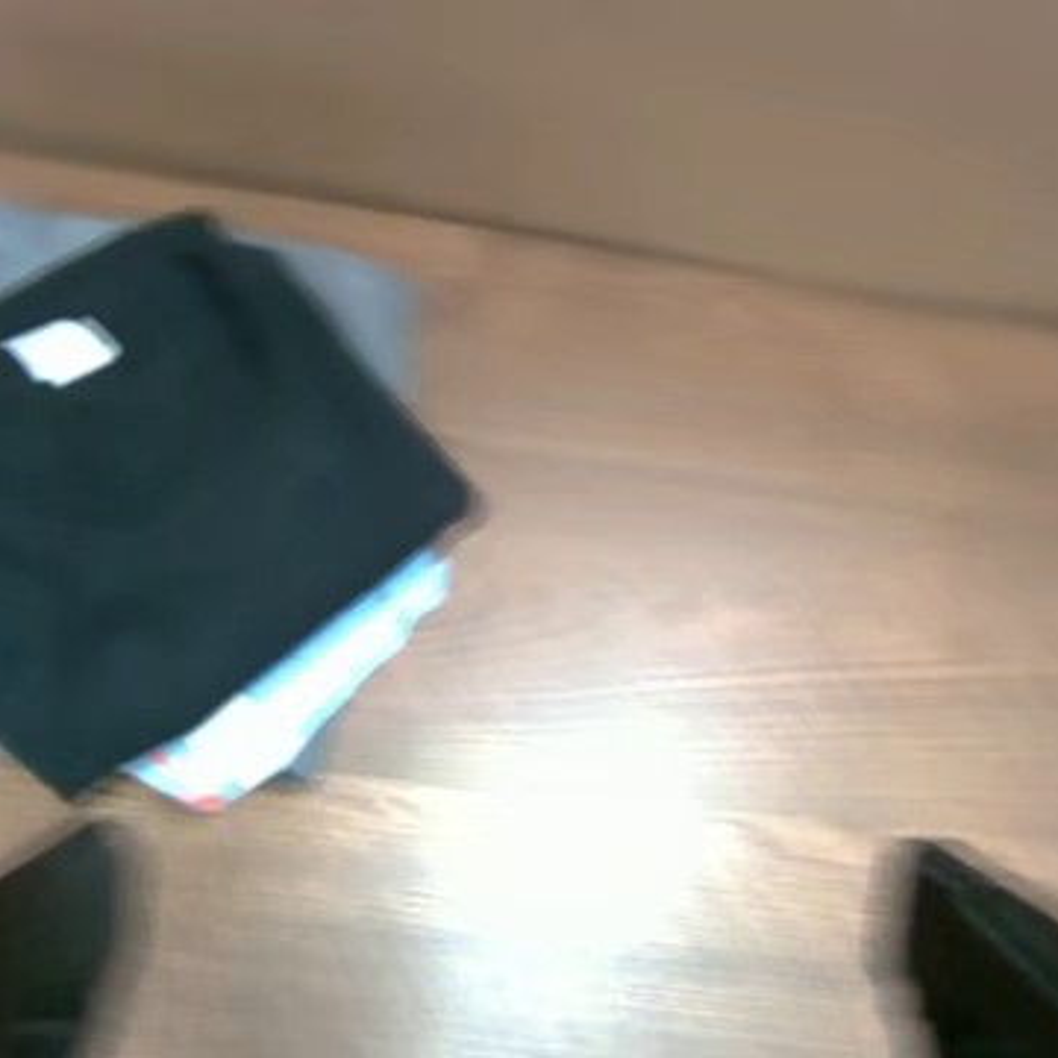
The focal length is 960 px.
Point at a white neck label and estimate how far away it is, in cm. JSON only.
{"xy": [63, 351], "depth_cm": 40.3}
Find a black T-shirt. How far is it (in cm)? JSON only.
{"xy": [133, 483], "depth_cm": 40.0}
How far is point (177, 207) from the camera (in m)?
0.63
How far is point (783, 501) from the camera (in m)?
0.62
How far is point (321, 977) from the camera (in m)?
0.47
